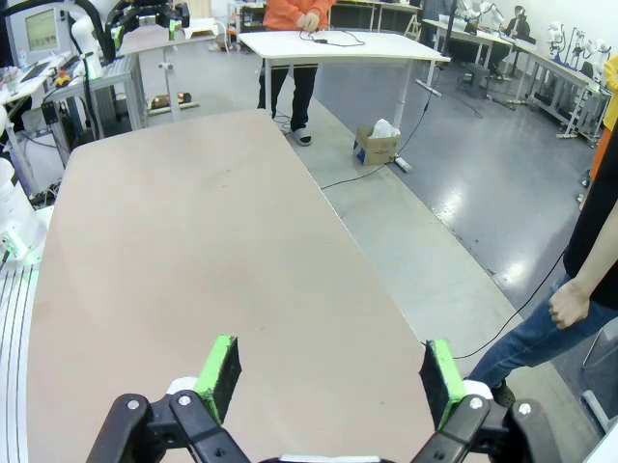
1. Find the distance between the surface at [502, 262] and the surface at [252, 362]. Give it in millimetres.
Approximately 1960 millimetres.
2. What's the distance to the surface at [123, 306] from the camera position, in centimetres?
Approximately 50.0 centimetres.
